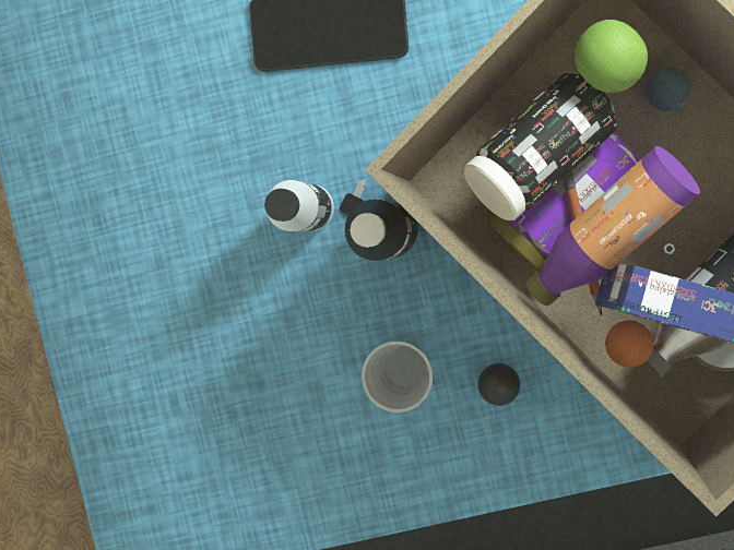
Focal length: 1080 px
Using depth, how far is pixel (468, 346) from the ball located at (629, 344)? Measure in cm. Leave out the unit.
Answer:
19.6
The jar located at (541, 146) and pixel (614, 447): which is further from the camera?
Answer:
pixel (614, 447)
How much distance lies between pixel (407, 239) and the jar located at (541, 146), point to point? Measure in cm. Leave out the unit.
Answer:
17.4
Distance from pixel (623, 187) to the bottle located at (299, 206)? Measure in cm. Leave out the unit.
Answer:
29.8
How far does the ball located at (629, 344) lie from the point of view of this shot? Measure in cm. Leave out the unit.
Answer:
96.2
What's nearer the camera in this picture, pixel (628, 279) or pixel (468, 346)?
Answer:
pixel (628, 279)
